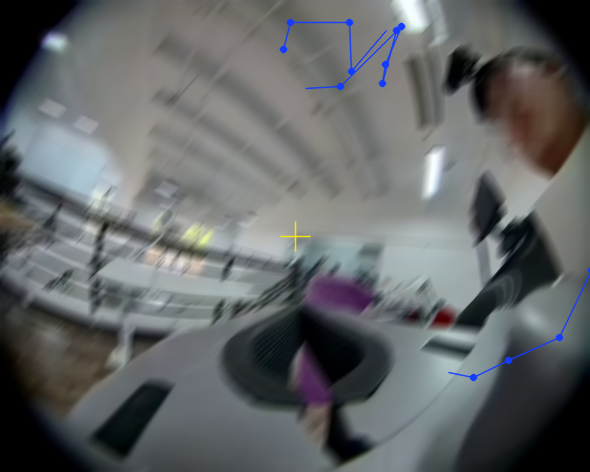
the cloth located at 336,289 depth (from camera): 0.15 meters.
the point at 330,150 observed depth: 2.91 meters.
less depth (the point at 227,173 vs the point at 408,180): The point at 408,180.
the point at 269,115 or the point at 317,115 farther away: The point at 269,115.
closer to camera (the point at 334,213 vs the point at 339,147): The point at 339,147.
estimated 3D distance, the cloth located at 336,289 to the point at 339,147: 3.01 meters.
